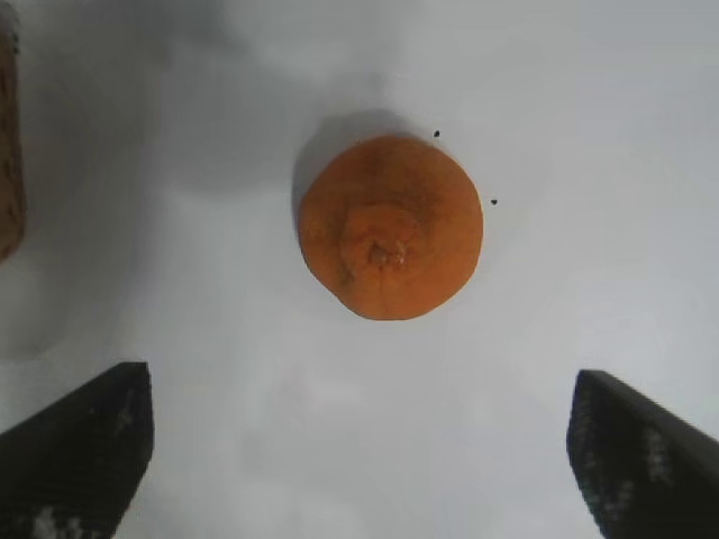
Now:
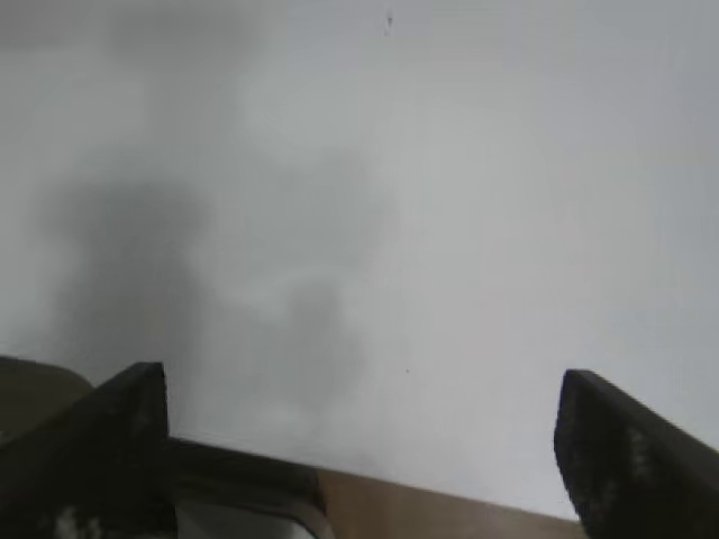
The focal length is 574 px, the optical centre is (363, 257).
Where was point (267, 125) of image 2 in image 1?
[283, 466]
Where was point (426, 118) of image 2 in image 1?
[454, 449]
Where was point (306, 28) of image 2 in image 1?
[306, 355]
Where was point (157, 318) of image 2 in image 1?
out of view
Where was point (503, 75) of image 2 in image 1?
[541, 395]
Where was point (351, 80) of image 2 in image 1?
[365, 411]
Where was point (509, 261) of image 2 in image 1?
out of view
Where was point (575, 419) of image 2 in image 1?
on the gripper
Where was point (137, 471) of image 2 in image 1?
on the gripper
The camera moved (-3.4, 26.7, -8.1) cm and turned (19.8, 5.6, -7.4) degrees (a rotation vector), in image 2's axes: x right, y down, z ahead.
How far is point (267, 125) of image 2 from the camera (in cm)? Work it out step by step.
Match in image 1: (283, 466)
Lens distortion: small
With the camera's turn undone = (283, 466) rotated by (-19.8, -5.6, 7.4) degrees = (152, 723)
Disparity in y = 723 − 125 = 598 px
Pixels from centre = 723 − 257 = 466 px
Depth = (focal length × move down − pixels from centre × move ahead) / disparity = (574 × 26.7 − 466 × (-8.1)) / 598 = (15325.8 − (-3774.6)) / 598 = 19100.4 / 598 = 31.9 cm
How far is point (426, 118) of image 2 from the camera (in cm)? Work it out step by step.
Match in image 1: (454, 449)
Lens distortion: small
With the camera's turn undone = (454, 449) rotated by (-19.8, -5.6, 7.4) degrees = (365, 716)
Disparity in y = 716 − 118 = 598 px
Pixels from centre = 716 − 257 = 459 px
Depth = (focal length × move down − pixels from centre × move ahead) / disparity = (574 × 26.7 − 459 × (-8.1)) / 598 = (15325.8 − (-3717.9)) / 598 = 19043.7 / 598 = 31.8 cm
